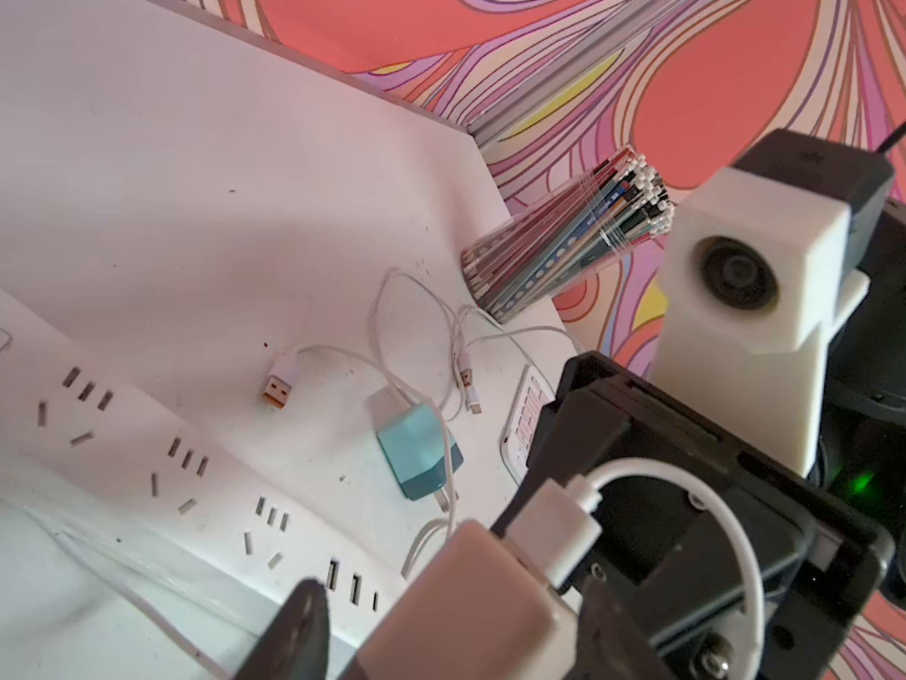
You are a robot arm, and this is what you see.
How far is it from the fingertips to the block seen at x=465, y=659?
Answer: 1.3 centimetres.
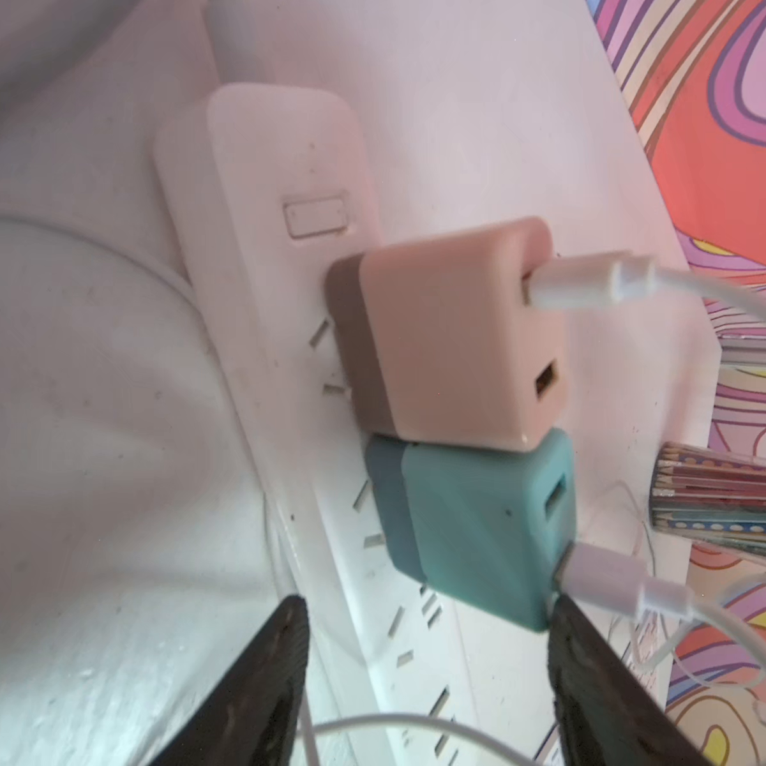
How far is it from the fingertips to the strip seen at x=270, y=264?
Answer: 8.0 centimetres.
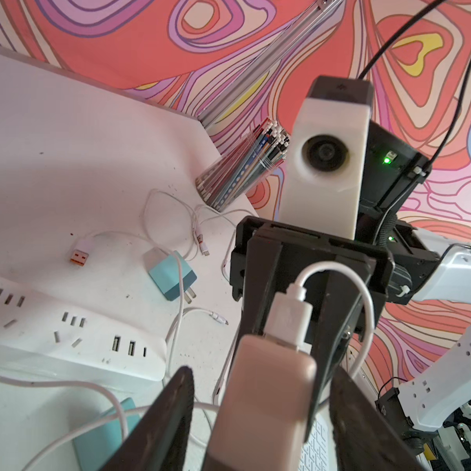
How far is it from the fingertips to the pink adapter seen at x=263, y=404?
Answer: 1.2 centimetres.
